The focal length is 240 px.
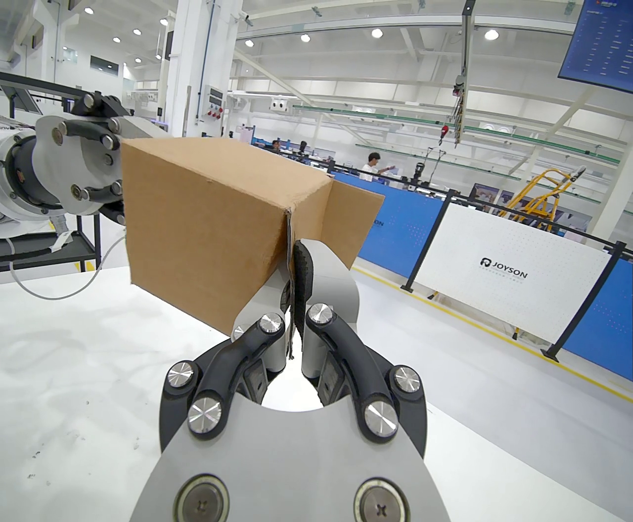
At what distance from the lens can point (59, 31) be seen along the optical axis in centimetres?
398.2

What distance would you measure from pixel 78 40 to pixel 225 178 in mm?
7149

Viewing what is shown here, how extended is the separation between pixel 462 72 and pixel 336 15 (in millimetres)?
2228

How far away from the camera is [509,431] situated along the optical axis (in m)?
1.157

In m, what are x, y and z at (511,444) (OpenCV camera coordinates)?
(1.030, 0.941, 1.086)

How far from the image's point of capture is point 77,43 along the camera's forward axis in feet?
14.033

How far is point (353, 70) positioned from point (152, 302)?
19.733ft

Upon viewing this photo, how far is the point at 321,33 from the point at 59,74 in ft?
16.348

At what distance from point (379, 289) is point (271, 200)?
2483 millimetres

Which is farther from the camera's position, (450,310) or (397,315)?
(450,310)

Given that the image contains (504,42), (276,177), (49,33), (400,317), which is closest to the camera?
(276,177)

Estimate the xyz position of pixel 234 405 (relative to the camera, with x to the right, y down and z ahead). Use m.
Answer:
(-0.018, 0.039, 0.062)

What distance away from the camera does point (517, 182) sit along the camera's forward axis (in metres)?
4.312

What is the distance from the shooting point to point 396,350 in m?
1.585

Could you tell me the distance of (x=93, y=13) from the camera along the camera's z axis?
13.923 feet

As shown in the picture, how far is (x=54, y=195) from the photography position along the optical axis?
0.607 ft

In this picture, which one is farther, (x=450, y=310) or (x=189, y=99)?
(x=189, y=99)

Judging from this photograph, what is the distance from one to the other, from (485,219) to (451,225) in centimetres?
28.9

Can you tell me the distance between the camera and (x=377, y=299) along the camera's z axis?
2.206 meters

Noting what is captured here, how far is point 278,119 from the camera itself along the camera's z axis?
5.701 m

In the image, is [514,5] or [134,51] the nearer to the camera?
[514,5]

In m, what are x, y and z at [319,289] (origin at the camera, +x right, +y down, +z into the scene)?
(0.006, 0.014, 0.093)

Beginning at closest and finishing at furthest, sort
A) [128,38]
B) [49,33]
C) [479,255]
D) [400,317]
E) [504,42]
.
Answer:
1. [400,317]
2. [479,255]
3. [504,42]
4. [49,33]
5. [128,38]
